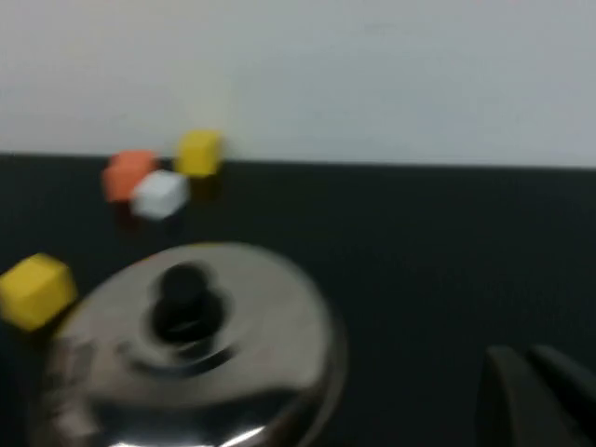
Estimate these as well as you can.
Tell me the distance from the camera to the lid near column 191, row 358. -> Close to 13.9 in.
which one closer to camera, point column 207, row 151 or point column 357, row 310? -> It looks like point column 357, row 310 is nearer.
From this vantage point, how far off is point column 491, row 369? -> Point column 491, row 369 sits about 4.3 in away.
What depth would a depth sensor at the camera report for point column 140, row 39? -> It's 22.2 in away.
